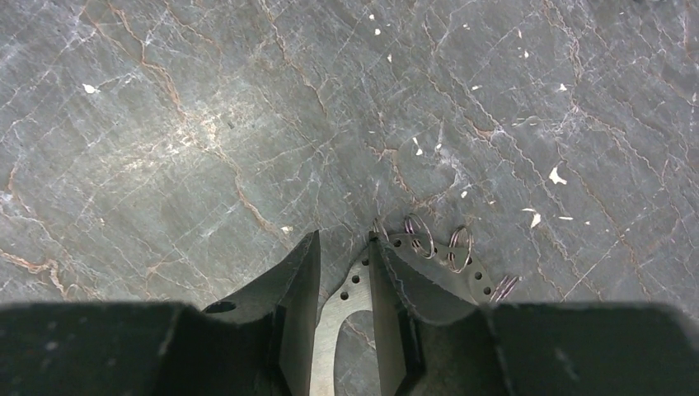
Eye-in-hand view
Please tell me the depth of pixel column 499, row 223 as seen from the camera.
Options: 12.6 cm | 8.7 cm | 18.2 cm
18.2 cm
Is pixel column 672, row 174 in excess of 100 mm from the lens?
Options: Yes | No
Yes
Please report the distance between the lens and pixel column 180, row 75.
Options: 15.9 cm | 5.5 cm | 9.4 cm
15.9 cm
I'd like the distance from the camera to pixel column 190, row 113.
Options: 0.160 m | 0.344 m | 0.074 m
0.160 m
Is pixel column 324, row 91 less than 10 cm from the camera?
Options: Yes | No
No
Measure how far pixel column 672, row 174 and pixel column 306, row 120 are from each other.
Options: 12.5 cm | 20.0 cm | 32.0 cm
20.0 cm
